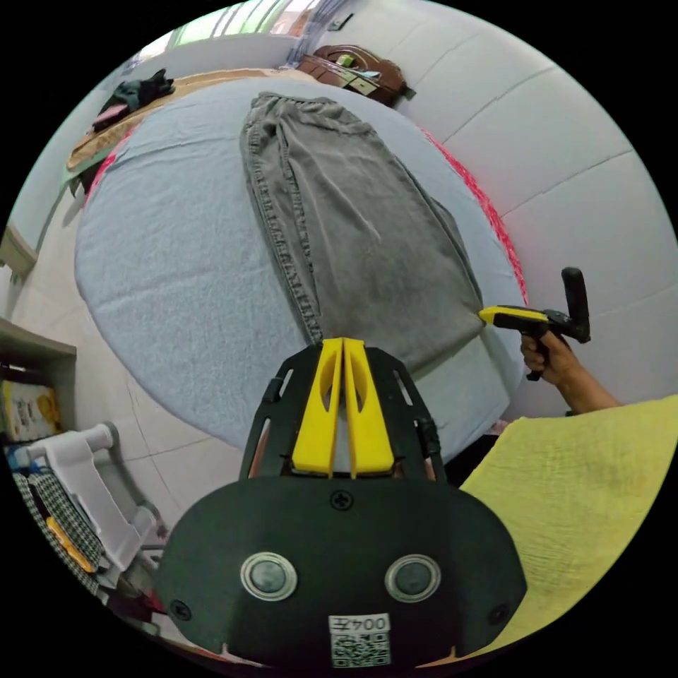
From the camera's viewpoint, the farther of point [395, 222] and point [208, 310] is point [395, 222].
Point [465, 299] lies at a distance from point [208, 310] of about 0.361 m.
The segment joining point [395, 222] and point [477, 296] has a length of 0.209 m.
In camera coordinates, point [441, 333] has a depth of 0.252 m.
The distance between the lens and point [447, 493] is 0.046 m.
The range from the camera to point [477, 296] is 0.317 m.
Of point [450, 449] and point [465, 299], the lower depth value goes to point [450, 449].
